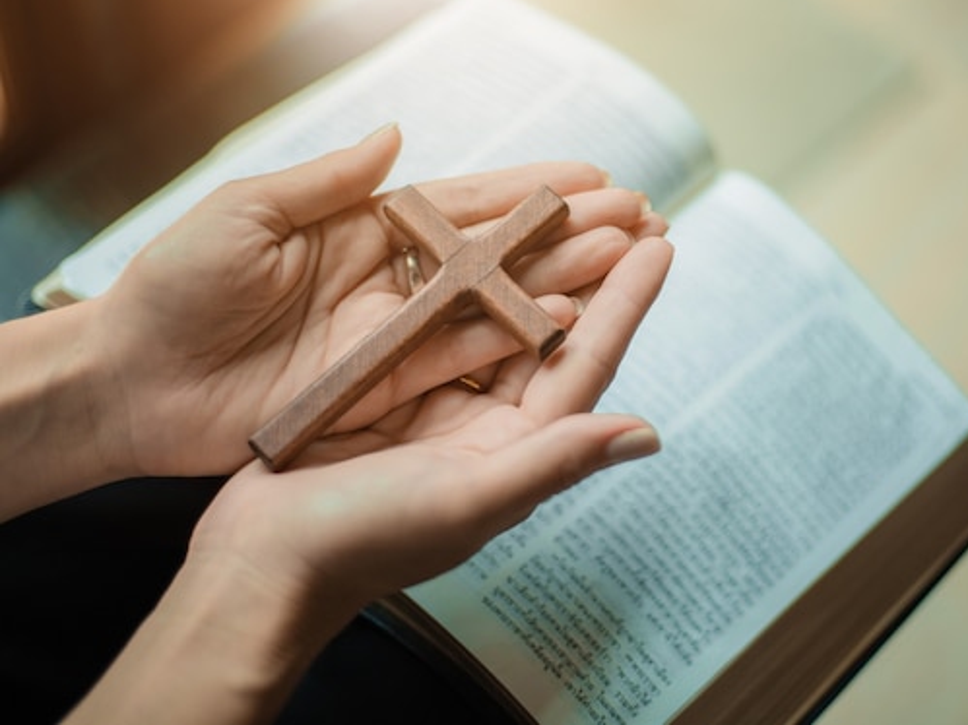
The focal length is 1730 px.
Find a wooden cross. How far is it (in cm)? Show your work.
Location: (427, 311)
Edge pixels: (260, 454), (563, 202)
Span in the image = sqrt((563 - 260)^2 + (454 - 202)^2) = 394 px
True span: about 11.3 cm
Distance = focal length * true span / span in the image = 1730 * 11.3 / 394 = 49.6 cm
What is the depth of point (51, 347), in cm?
51.4
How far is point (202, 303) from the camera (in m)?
0.495
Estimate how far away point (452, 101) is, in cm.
62.2
